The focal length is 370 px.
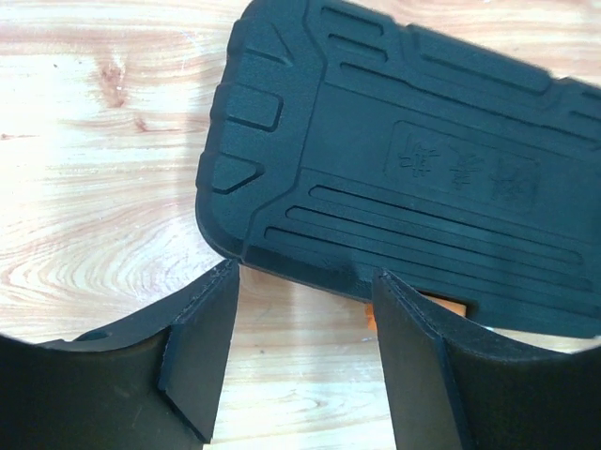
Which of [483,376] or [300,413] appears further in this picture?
[300,413]

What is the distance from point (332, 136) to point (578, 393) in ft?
0.470

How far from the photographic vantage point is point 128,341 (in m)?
0.069

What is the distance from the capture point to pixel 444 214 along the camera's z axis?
175mm

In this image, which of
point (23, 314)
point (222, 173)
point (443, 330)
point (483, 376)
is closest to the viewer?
point (483, 376)

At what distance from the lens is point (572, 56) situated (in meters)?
0.267

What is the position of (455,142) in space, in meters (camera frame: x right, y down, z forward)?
(0.073, -0.042, 0.178)

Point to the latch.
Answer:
(449,307)

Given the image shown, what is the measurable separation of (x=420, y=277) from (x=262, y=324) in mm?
104

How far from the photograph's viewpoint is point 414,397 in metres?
0.091

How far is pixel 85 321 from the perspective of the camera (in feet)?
0.695

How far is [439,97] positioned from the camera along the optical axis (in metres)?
0.178

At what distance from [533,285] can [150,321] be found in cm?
17.5

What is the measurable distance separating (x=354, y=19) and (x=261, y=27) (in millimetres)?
45

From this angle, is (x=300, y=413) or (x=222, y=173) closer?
(x=222, y=173)

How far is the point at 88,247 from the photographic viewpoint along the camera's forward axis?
0.702 feet

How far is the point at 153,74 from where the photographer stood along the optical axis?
224 mm

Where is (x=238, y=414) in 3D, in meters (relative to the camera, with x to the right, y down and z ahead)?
(-0.041, 0.113, 0.221)
